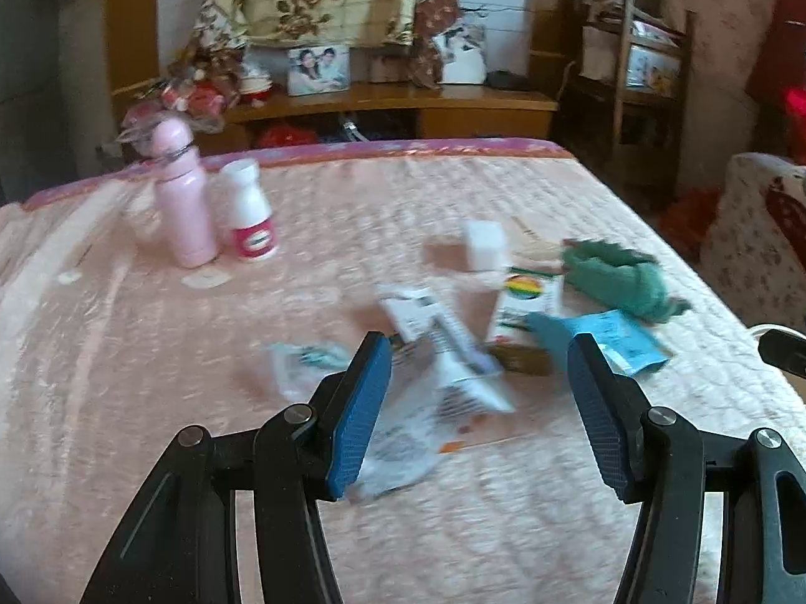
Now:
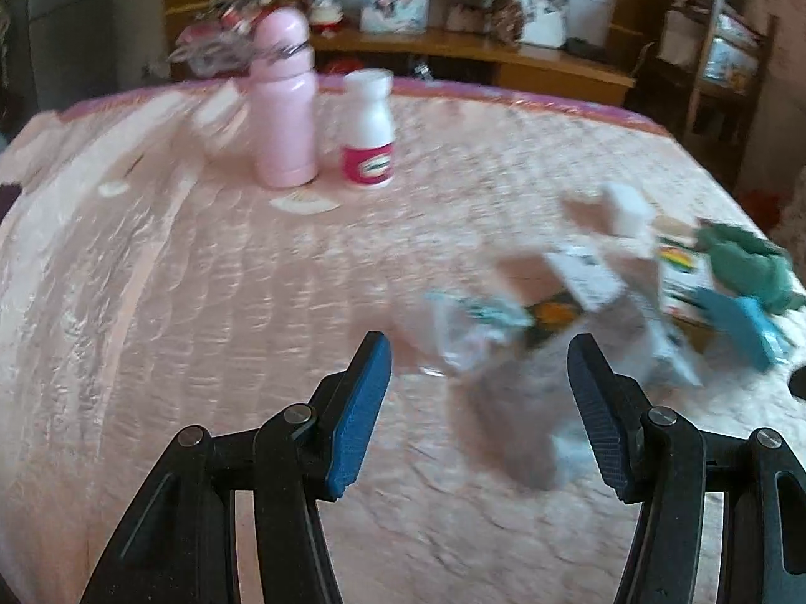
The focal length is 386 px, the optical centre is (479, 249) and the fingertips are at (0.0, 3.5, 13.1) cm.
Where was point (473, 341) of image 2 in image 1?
[306, 381]
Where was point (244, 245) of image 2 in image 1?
[160, 318]
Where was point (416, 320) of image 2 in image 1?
[265, 368]
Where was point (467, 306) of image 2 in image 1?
[297, 353]
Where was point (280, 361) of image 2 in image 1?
[182, 404]
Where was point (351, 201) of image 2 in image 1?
[243, 272]
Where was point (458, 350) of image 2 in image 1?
[295, 389]
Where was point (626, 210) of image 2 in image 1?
[478, 247]
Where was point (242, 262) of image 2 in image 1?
[159, 332]
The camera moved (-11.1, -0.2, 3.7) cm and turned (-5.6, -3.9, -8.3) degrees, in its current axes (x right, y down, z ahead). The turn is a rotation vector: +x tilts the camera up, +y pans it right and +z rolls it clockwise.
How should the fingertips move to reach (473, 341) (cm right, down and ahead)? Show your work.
Same point in image 1: (306, 381)
Lens distortion: too large to triangulate
Depth ≈ 21.8 cm
Right of the camera = (x − centre x) × depth / focal length = (473 − 479) × 21.8 / 386 = -0.3 cm
Down from the camera = (y − centre y) × depth / focal length = (341 − 249) × 21.8 / 386 = 5.2 cm
From the fingertips = (right, down, depth) − fingertips = (-0.3, 5.2, 21.8) − (0.0, 3.5, 13.1) = (-0.3, 1.7, 8.7) cm
Between the fingers? no
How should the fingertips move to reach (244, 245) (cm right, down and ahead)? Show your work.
Same point in image 1: (160, 318)
Lens distortion: too large to triangulate
Depth ≈ 27.0 cm
Right of the camera ≈ -19.0 cm
Down from the camera ≈ -0.4 cm
From the fingertips = (right, down, depth) − fingertips = (-19.0, -0.4, 27.0) − (0.0, 3.5, 13.1) = (-19.0, -3.9, 13.9) cm
Between the fingers? no
